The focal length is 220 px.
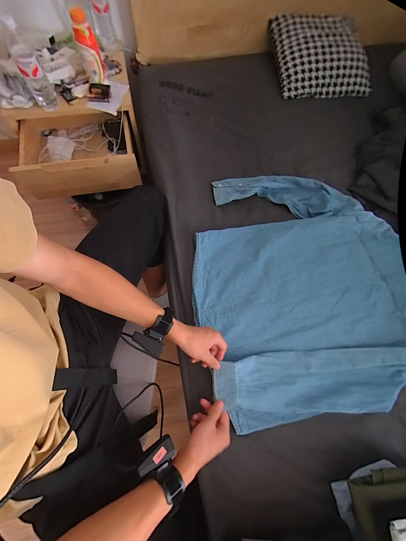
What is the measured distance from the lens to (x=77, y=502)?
39.3cm

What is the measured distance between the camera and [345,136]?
82.8cm

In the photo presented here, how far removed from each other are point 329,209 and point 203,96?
2.251 ft

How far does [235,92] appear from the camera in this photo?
3.109 ft

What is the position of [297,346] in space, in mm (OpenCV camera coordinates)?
(251, 202, 596)

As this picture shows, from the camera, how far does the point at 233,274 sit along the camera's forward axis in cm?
66.0

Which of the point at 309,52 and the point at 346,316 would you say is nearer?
the point at 346,316

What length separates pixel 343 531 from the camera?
46.4 centimetres

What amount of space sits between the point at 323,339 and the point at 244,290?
23.9 centimetres

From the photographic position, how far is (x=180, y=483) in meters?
0.381

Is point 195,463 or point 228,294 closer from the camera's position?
point 195,463

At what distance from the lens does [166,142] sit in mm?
907

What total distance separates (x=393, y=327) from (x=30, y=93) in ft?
4.503

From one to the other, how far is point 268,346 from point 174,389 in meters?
0.527

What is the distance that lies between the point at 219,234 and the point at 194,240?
0.266 feet

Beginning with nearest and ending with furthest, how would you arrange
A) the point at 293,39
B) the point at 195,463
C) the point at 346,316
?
the point at 195,463 < the point at 346,316 < the point at 293,39

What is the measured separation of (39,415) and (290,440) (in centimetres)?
51.3

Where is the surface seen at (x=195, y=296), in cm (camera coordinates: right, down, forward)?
(-2.1, 7.3, 62.0)

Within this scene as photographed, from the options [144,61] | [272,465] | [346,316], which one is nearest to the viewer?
[272,465]

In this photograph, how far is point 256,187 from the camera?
72.3cm

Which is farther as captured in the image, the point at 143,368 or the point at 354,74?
the point at 354,74

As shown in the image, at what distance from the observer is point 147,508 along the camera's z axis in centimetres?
34.4

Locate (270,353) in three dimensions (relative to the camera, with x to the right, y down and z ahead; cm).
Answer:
(17.4, 21.4, 57.5)
